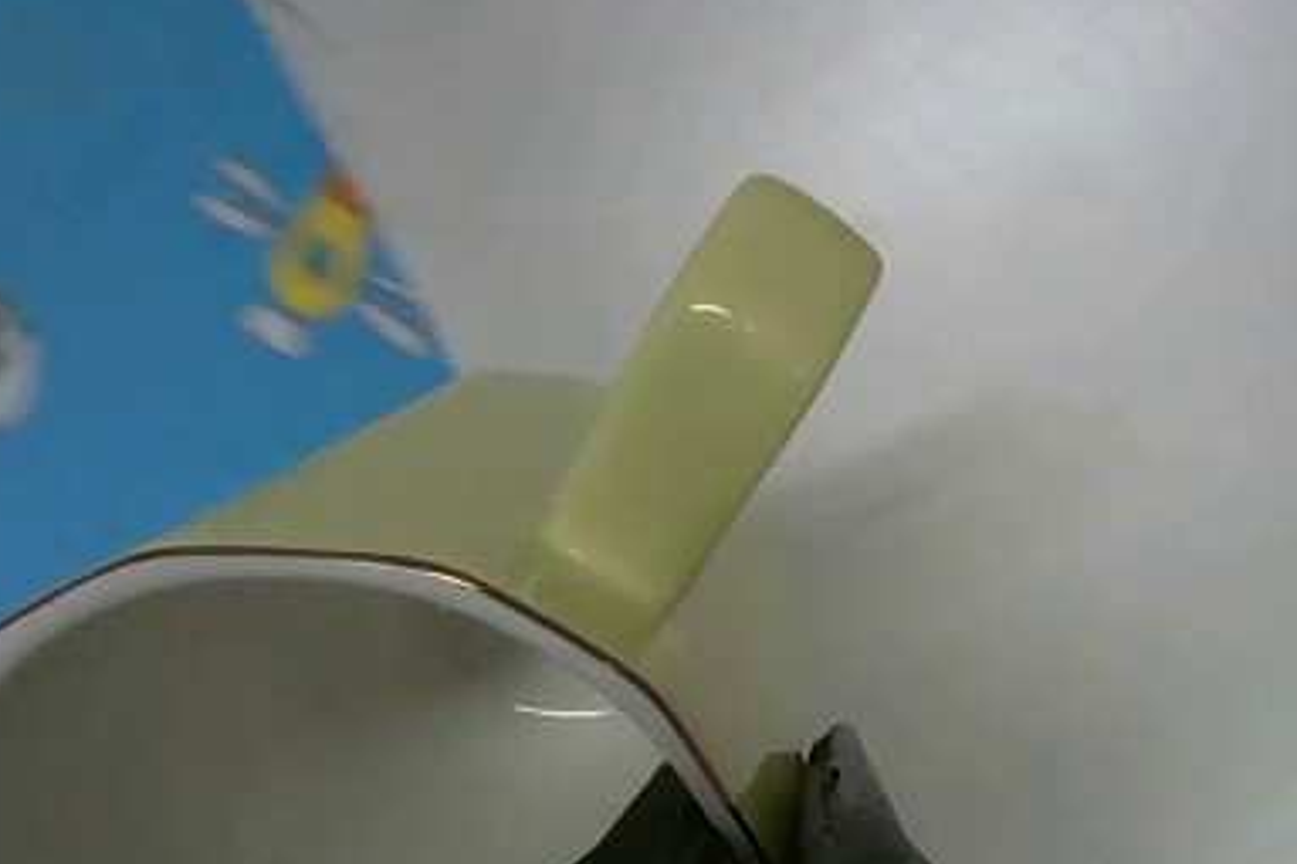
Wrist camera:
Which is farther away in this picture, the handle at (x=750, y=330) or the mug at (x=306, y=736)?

The more distant is the mug.

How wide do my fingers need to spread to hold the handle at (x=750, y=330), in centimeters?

About 1.5 centimeters, judging by the image.

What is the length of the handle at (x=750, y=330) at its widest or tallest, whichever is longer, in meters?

around 0.042 meters

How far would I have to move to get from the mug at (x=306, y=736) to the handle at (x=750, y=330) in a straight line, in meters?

~0.092 meters

